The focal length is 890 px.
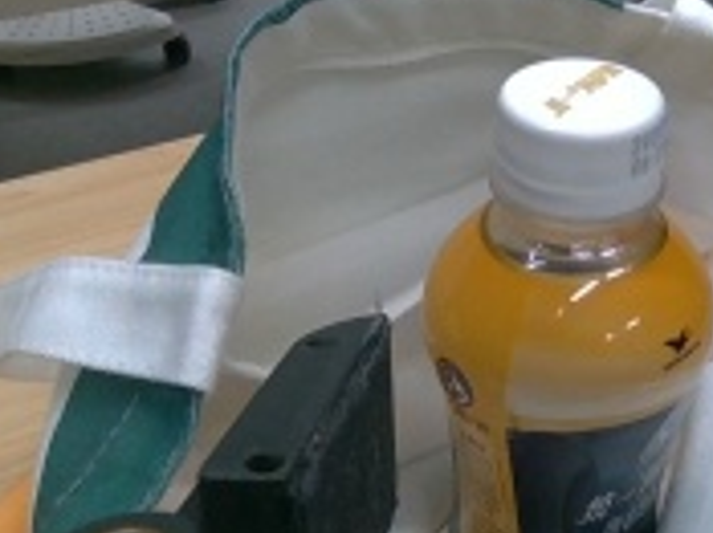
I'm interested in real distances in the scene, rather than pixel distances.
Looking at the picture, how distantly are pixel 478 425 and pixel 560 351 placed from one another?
0.090 ft

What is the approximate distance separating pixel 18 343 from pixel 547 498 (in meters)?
0.12

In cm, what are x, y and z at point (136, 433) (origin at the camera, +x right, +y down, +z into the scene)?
(-4.3, 3.4, 18.5)

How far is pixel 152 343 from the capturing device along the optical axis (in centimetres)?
18.6

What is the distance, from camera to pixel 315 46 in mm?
208

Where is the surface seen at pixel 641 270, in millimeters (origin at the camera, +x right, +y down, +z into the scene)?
(53, 1, 158)

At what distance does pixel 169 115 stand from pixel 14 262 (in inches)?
54.48

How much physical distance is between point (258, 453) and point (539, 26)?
0.531 ft

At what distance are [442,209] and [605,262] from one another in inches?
4.89

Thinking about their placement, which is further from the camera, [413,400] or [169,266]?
[413,400]

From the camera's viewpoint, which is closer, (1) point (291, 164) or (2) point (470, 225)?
(2) point (470, 225)

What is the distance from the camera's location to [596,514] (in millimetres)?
186

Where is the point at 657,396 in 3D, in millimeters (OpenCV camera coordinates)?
(57, 25, 160)

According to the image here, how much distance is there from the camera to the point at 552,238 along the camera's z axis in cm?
15.6

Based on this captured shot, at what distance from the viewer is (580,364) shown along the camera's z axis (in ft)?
0.51

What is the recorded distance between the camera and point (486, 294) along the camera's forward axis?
163mm

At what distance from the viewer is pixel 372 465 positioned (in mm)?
90

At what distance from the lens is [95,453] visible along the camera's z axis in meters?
0.19

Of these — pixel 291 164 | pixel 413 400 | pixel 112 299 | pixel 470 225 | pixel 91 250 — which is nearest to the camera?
pixel 470 225

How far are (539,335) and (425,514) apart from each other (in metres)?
0.13

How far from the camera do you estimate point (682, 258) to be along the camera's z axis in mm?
164

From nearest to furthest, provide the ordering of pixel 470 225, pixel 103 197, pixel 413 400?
pixel 470 225 < pixel 413 400 < pixel 103 197

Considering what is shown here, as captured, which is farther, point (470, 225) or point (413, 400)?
point (413, 400)
